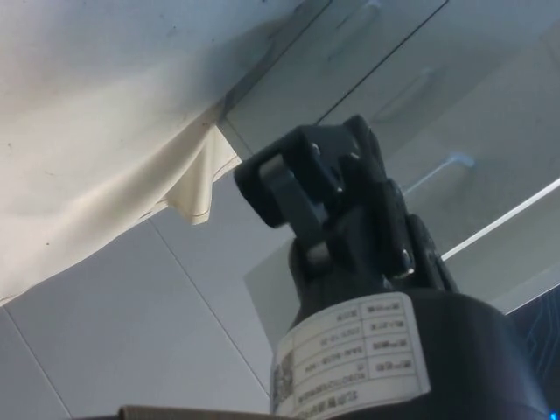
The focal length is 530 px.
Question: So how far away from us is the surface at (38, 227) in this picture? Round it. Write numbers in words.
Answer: fifty-seven centimetres

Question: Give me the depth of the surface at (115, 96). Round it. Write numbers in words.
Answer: forty-five centimetres

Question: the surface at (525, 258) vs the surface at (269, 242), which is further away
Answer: the surface at (269, 242)

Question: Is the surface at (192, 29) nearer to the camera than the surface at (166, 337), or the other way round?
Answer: the surface at (192, 29)

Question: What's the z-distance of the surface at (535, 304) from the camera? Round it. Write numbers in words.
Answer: two hundred sixty-seven centimetres

